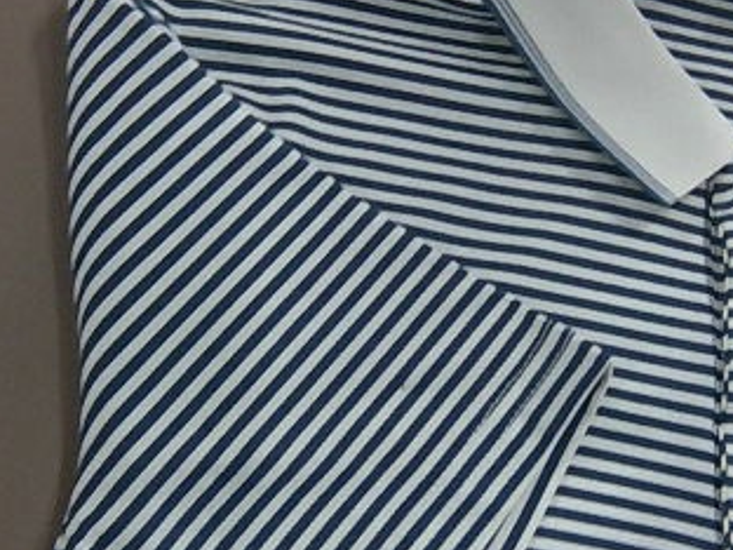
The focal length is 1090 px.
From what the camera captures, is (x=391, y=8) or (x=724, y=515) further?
(x=391, y=8)

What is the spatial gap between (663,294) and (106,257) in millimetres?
163

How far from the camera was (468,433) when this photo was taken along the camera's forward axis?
0.988 feet

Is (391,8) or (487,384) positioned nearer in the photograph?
(487,384)

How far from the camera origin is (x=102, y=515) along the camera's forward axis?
275 mm

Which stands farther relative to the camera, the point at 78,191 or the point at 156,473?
the point at 78,191

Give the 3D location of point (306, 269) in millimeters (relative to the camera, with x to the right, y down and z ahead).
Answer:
(-17, -2, 309)

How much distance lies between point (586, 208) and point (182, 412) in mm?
137

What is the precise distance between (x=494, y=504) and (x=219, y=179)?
117mm

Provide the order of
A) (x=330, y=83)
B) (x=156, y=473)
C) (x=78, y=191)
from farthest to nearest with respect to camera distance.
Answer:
(x=330, y=83) > (x=78, y=191) > (x=156, y=473)

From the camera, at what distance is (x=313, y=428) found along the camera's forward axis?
0.294 metres

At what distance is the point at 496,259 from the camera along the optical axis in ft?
1.061

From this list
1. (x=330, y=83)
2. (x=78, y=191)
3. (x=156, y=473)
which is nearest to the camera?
(x=156, y=473)

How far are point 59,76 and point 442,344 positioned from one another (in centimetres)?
13.4

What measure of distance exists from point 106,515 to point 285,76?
13.8 cm

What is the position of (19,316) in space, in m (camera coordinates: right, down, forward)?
(-0.093, 0.011, 0.295)

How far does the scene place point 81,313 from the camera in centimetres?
29.3

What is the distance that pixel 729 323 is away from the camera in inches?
12.68

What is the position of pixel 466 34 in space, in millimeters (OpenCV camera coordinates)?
(32, -76, 348)

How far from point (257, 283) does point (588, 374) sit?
0.312 ft

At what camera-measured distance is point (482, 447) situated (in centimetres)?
30.0

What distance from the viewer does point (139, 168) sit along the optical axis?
30.2cm

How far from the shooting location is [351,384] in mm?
301
